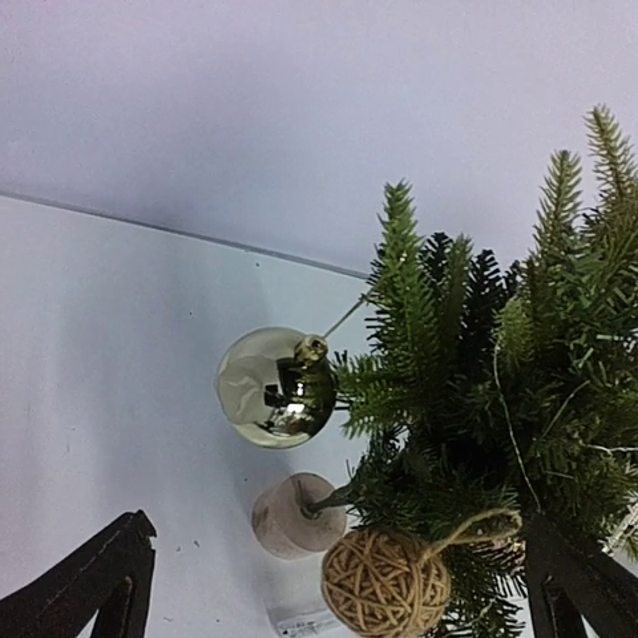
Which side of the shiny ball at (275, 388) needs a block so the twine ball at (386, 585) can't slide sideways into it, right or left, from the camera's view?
right

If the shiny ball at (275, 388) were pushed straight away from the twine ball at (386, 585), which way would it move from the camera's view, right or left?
left

